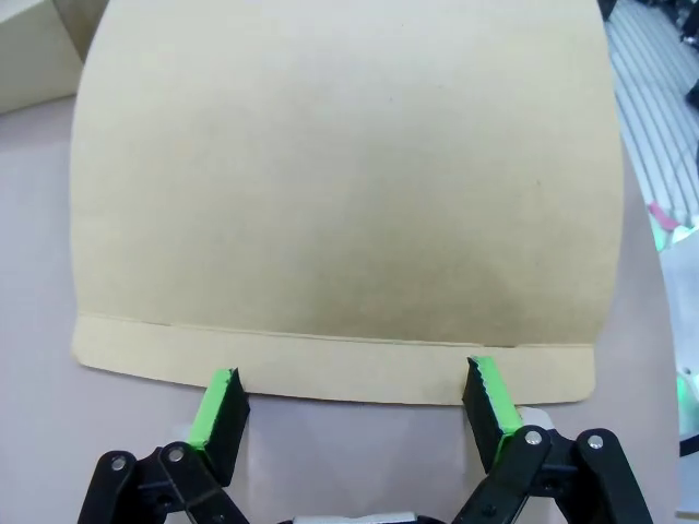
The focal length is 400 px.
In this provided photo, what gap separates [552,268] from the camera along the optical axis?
144 millimetres

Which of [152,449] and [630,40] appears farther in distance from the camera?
[630,40]

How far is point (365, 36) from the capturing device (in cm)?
12.7

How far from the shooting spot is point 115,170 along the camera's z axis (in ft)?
0.463

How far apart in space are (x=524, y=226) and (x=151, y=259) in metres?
0.150

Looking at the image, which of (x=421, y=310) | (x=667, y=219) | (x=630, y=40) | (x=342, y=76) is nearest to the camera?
(x=342, y=76)

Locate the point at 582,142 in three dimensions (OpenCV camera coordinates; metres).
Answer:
(0.091, -0.049, 0.131)

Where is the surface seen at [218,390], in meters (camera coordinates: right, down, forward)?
(-0.042, 0.040, 0.120)

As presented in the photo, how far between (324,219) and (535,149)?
8.4 cm

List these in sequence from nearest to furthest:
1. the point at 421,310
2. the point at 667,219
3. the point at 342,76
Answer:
the point at 342,76 → the point at 421,310 → the point at 667,219

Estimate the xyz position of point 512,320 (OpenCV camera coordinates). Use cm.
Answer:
(6.7, 2.2, 15.2)

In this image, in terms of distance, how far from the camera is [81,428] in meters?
0.140

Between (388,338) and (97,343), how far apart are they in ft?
0.427

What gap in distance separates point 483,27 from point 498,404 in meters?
0.133

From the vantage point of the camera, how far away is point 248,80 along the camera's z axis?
13.2cm

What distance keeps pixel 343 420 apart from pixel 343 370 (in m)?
0.020

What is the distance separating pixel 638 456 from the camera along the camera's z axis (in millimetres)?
134

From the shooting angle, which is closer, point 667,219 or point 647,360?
point 647,360

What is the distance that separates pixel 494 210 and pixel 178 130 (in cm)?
12.4

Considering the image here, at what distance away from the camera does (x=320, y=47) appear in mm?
129

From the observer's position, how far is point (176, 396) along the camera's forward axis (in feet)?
0.484

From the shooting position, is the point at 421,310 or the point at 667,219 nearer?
the point at 421,310

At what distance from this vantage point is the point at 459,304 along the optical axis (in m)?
0.150
